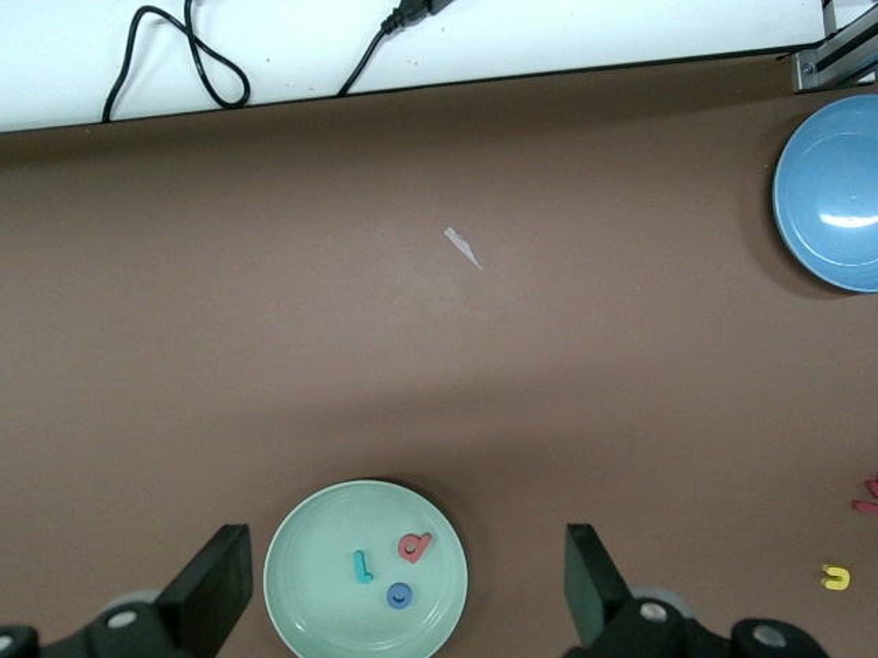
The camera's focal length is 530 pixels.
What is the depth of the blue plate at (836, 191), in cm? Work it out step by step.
Actual size ~ 17.8 cm
Edge pixels: (825, 106), (825, 280)
Size in the image = 280 - 106 = 174 px
Depth = focal length * actual size / size in the image = 530 * 17.8 / 174 = 54.2 cm
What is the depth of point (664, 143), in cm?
54.8
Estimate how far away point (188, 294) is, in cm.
53.4
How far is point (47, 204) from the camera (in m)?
0.529
